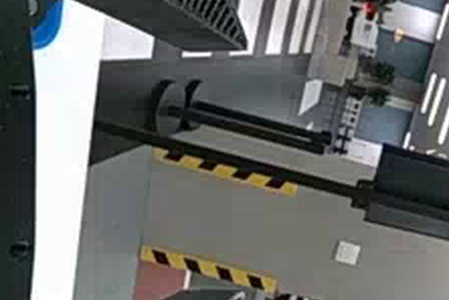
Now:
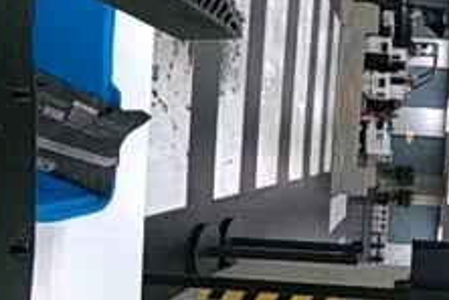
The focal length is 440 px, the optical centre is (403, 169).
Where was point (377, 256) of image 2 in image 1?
[341, 148]
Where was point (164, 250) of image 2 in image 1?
[122, 99]
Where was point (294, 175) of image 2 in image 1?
[272, 49]
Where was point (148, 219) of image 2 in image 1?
[105, 64]
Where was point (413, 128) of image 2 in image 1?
[404, 27]
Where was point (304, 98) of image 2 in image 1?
out of view
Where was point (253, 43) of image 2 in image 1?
out of view
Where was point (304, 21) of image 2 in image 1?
out of view
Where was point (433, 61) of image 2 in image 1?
out of view
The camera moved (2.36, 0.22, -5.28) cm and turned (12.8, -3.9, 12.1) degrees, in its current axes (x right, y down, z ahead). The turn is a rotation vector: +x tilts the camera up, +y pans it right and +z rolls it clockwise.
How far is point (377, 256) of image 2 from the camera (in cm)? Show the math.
In image 1: (341, 148)
Lens distortion: small
With the camera's turn undone = (341, 148) rotated by (-12.8, 3.9, -12.1) degrees = (378, 257)
Shift in x = 378 - 377 = 1 px, too small to triangulate
Depth: about 1171.5 cm
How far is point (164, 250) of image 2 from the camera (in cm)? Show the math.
In image 1: (122, 99)
Lens distortion: small
With the camera's turn undone = (122, 99) rotated by (-12.8, 3.9, -12.1) degrees = (163, 253)
Shift in y = 253 - 250 = 3 px, too small to triangulate
Depth: about 200.1 cm
